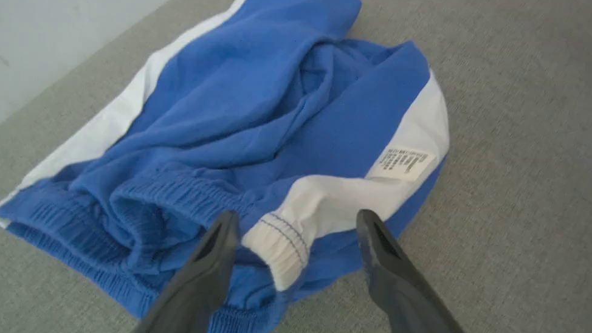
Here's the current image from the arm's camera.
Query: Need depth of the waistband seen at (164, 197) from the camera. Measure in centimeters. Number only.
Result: 12.4
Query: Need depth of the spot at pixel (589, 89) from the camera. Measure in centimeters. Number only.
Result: 21.3
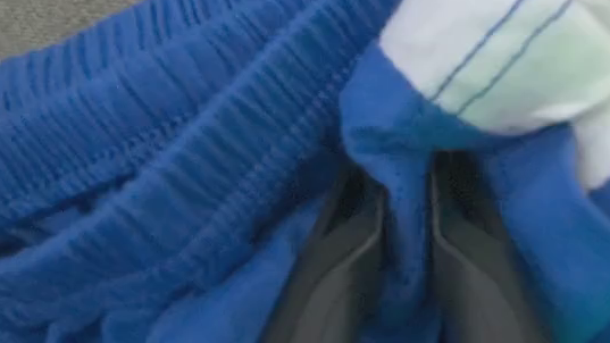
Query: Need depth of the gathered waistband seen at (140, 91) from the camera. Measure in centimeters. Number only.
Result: 9.6
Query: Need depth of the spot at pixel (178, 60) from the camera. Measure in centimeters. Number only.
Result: 9.4
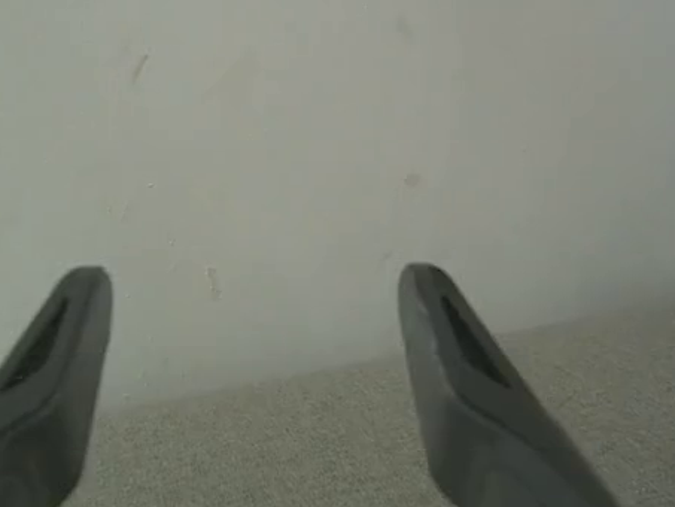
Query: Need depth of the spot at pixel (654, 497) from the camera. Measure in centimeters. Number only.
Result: 24.7
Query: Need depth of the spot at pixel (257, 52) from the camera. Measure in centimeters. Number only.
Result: 37.0
